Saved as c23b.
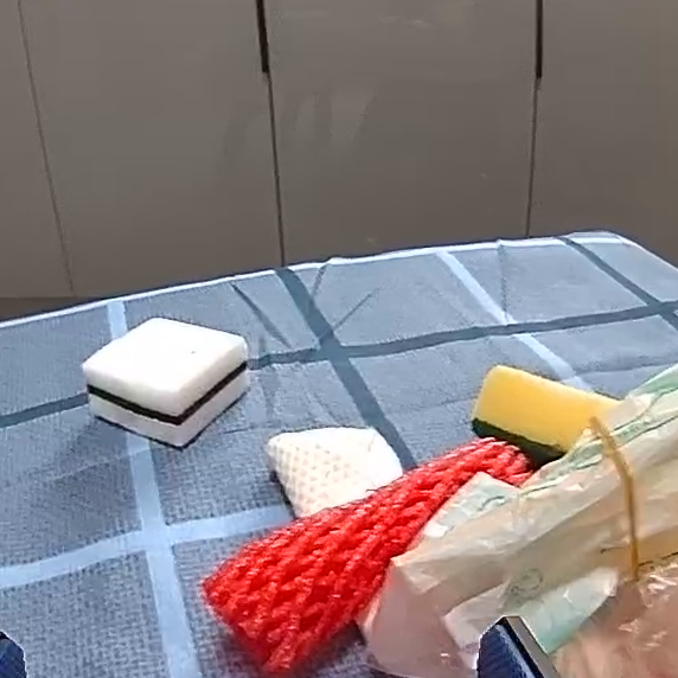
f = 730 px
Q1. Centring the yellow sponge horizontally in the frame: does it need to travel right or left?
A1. Left.

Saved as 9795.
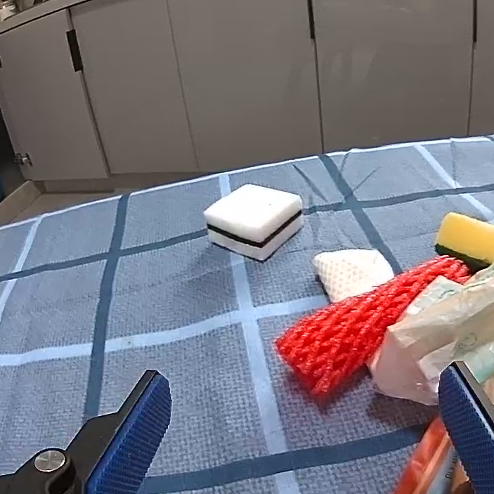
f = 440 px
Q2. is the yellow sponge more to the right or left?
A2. Right.

